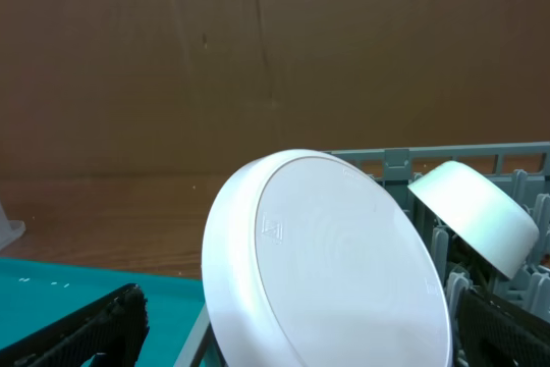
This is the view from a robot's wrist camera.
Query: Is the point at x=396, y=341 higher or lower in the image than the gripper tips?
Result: lower
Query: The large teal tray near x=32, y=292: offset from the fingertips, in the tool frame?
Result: left: 31.8 cm; down: 20.6 cm; forward: 22.2 cm
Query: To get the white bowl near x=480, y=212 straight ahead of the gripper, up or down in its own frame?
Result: down
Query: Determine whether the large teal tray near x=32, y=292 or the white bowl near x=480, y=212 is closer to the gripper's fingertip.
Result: the white bowl
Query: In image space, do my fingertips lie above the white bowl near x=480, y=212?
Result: no
